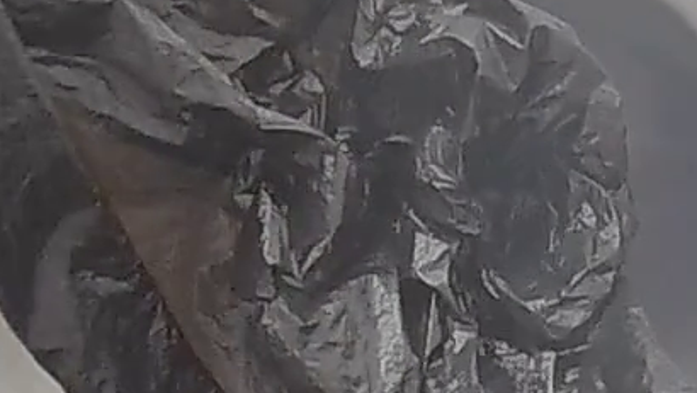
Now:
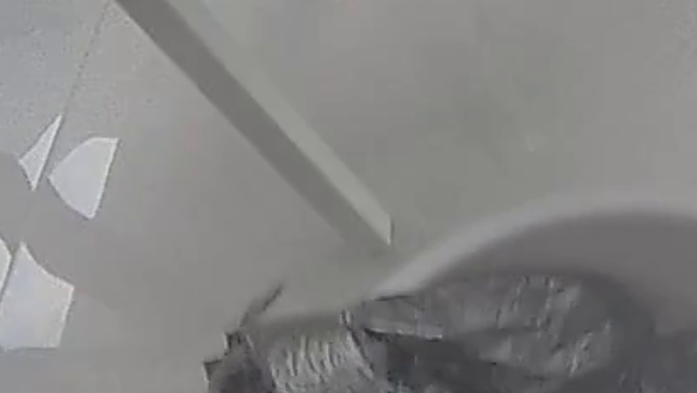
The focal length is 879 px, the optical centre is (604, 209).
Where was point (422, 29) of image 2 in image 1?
out of view
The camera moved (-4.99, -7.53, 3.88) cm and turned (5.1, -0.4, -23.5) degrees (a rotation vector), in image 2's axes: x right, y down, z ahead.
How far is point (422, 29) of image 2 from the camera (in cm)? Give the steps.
In image 1: out of view, so can't triangulate
Estimated depth ≈ 71.5 cm
